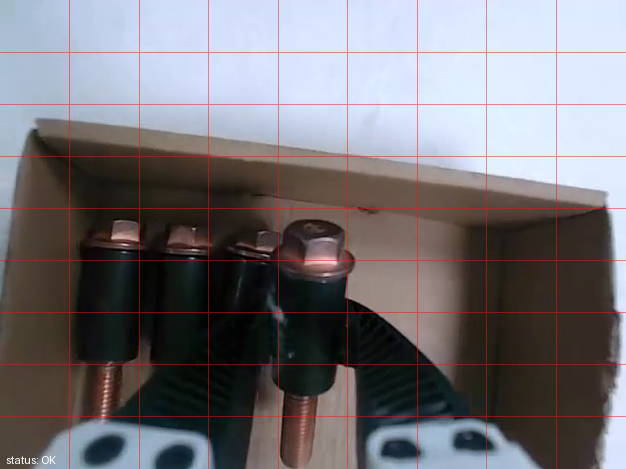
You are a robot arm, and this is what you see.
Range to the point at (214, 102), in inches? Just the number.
6.2
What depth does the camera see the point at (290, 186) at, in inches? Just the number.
5.2
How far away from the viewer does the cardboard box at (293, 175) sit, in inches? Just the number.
4.7
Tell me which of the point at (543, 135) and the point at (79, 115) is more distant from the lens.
point at (543, 135)
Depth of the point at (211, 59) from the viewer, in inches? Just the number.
6.2
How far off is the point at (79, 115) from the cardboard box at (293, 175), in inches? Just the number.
3.3
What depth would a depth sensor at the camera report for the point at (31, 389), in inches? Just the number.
4.6
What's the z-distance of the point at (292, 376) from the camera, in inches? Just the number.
4.8
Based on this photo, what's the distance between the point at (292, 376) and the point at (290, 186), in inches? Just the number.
2.2
